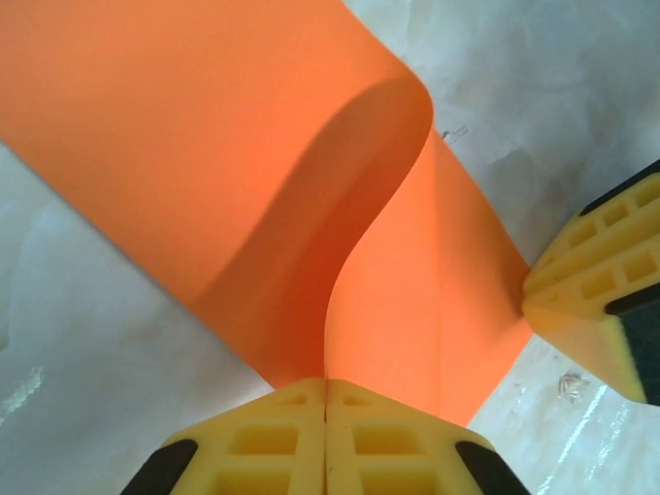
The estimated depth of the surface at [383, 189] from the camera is 12.9 cm.
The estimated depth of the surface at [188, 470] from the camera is 5.6 cm.
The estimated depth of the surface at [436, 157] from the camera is 13.6 cm.
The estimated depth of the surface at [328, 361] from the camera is 12.3 cm.
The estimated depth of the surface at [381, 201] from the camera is 12.9 cm.
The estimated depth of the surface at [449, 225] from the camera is 13.8 cm.
